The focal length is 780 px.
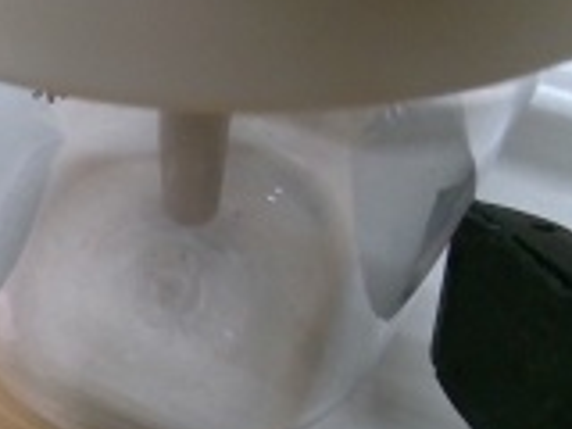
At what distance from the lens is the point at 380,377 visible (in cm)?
13.3

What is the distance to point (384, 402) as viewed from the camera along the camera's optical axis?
0.429ft

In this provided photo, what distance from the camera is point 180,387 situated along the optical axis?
3.65 inches

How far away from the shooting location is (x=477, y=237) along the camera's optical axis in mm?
100

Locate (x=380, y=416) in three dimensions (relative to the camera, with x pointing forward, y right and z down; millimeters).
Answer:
(129, 14, 32)

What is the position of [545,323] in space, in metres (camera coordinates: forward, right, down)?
(0.089, 0.026, 0.012)

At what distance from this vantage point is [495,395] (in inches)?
3.83

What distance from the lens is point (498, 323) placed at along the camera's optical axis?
97 millimetres

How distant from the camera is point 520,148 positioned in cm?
17.0

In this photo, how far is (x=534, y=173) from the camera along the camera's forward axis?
0.546ft

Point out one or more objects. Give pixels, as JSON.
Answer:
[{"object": "clear plastic jar", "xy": [169, 330]}]
